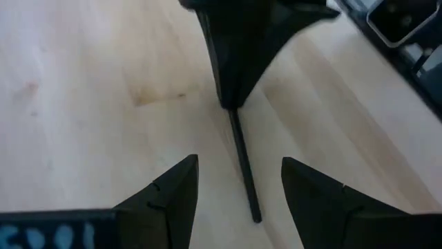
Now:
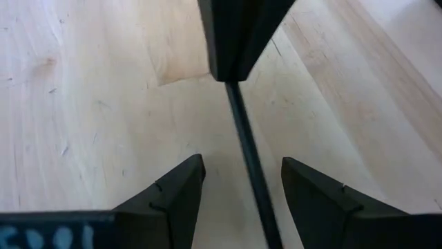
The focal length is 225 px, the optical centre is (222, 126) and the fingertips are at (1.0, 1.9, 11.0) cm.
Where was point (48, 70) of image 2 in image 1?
[30, 95]
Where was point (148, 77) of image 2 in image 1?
[125, 100]
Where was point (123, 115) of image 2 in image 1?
[101, 132]
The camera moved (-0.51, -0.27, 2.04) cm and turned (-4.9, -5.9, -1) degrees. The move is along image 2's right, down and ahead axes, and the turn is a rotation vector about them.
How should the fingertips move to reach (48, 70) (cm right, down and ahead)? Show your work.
In image 1: (30, 95)
Lens distortion: small
Without the rotation = (30, 95) rotated by (4.9, 5.9, 1) degrees = (65, 75)
Disparity in x = 65 − 48 = 17 px
Pixels from centre = 65 − 222 = -157 px
Depth = (focal length × move right − pixels from centre × move ahead) / disparity = (225 × (-0.51) − (-157) × 2.04) / 17 = (-114.75 − (-320.28)) / 17 = 205.53 / 17 = 12.1 cm
Right of the camera ≈ -9.5 cm
Down from the camera ≈ -3.1 cm
From the fingertips = (right, down, depth) − fingertips = (-9.5, -3.1, 12.1) − (1.0, 1.9, 11.0) = (-10.5, -5.0, 1.1) cm
Between the fingers? no
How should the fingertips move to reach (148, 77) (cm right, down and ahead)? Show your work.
In image 1: (125, 100)
Lens distortion: small
Without the rotation = (125, 100) rotated by (4.9, 5.9, 1) degrees = (151, 80)
Disparity in x = 151 − 148 = 3 px, too small to triangulate
Depth by eye ≈ 12.5 cm
Right of the camera = (x − centre x) × depth / focal length = (148 − 222) × 12.5 / 225 = -4.1 cm
Down from the camera = (y − centre y) × depth / focal length = (77 − 126) × 12.5 / 225 = -2.7 cm
From the fingertips = (right, down, depth) − fingertips = (-4.1, -2.7, 12.5) − (1.0, 1.9, 11.0) = (-5.1, -4.6, 1.5) cm
Between the fingers? no
